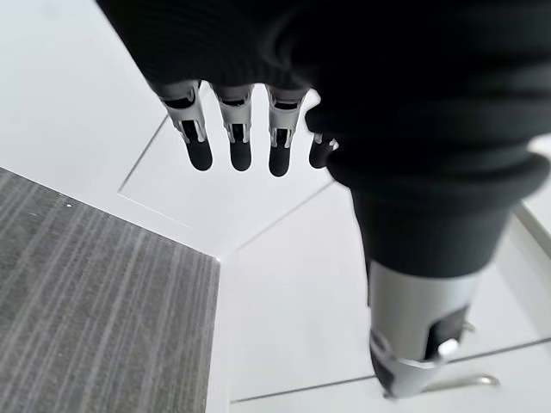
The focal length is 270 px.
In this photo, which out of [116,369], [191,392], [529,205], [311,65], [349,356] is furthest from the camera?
[191,392]

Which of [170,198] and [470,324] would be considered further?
[170,198]

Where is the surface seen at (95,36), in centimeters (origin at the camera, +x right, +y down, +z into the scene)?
(-29.1, -30.1, 42.2)

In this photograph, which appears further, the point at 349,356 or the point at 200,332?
the point at 200,332

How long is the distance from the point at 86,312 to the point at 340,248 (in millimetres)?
559

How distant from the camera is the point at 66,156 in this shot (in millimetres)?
591

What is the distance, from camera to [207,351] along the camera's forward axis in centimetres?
71.1

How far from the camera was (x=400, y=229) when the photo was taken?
54 mm

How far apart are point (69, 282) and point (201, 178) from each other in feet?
1.20

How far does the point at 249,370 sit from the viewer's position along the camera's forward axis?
1.923ft

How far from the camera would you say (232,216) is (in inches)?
29.70

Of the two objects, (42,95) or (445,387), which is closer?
(445,387)

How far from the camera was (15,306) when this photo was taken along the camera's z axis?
0.50 metres

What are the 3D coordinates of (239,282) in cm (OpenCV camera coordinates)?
(-10.9, 17.4, 77.4)

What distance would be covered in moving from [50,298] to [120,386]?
0.23m

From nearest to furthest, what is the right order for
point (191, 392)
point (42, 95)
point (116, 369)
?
point (42, 95), point (116, 369), point (191, 392)

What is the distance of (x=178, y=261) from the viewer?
0.79 metres

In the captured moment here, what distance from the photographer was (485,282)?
0.33m

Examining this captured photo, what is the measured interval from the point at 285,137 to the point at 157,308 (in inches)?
26.30

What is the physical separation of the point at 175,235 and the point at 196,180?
0.798ft

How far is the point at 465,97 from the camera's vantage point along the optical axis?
1.61 inches

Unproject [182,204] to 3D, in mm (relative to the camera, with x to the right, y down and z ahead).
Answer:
(-255, -51, 713)

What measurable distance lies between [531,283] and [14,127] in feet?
2.95
